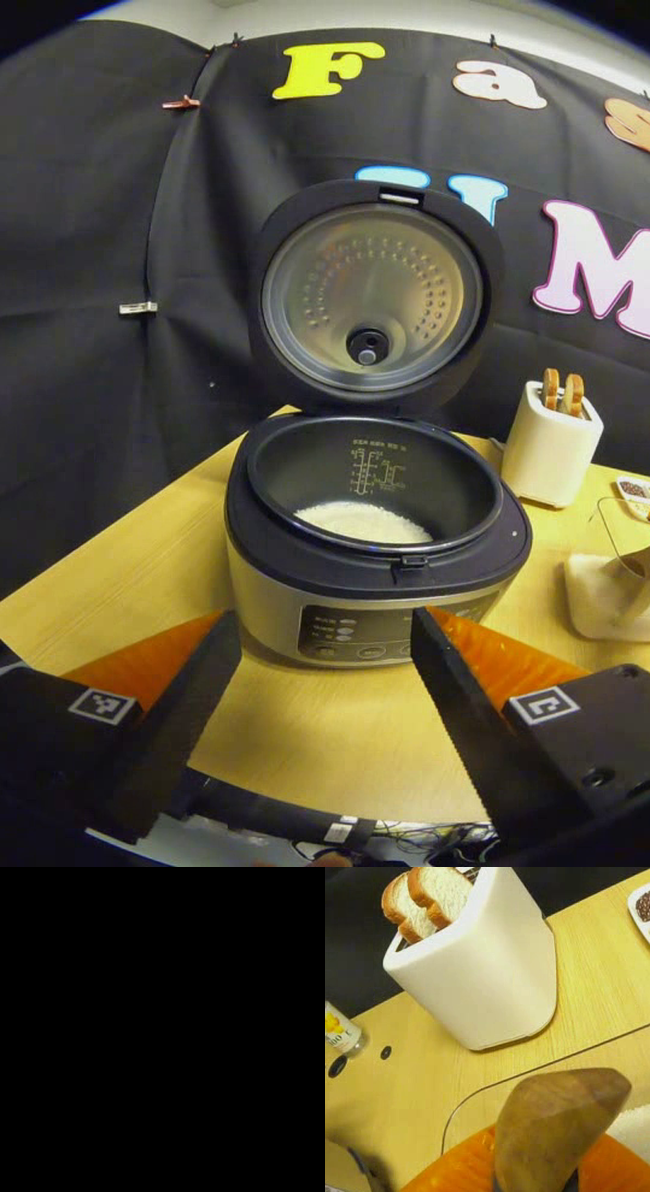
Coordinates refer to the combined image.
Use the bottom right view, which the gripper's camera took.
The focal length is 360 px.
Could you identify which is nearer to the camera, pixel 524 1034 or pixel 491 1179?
pixel 491 1179

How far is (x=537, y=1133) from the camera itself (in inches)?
3.67

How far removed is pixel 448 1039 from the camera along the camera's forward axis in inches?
18.76

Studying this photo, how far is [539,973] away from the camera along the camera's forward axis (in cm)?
35.4

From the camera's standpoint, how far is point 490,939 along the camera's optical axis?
28.8 cm

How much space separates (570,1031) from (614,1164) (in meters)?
0.268

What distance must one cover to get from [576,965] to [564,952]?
43mm

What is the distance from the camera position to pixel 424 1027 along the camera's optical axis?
53.1 cm

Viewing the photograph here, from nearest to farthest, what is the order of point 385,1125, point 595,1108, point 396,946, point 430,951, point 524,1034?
point 595,1108 < point 430,951 < point 396,946 < point 524,1034 < point 385,1125

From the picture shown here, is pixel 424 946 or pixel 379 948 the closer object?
pixel 424 946

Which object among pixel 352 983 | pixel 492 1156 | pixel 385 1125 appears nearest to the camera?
pixel 492 1156

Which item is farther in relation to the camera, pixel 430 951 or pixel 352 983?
pixel 352 983

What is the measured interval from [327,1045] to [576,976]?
1.871 feet

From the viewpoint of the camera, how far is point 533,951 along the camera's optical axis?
36.3cm

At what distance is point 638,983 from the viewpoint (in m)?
0.342

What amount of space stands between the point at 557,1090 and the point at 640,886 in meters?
0.474

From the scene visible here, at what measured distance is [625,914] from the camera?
42.5cm

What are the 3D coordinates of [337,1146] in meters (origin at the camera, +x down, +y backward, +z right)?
(0.166, -0.373, -0.181)

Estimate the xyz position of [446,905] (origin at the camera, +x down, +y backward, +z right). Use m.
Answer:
(-0.126, -0.301, -0.040)

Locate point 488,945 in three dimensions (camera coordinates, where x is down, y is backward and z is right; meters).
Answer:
(-0.080, -0.288, 0.000)

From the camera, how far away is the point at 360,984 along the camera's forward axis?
2.252 feet

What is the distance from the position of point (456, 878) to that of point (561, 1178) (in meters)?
0.330

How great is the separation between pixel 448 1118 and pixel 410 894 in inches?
10.38
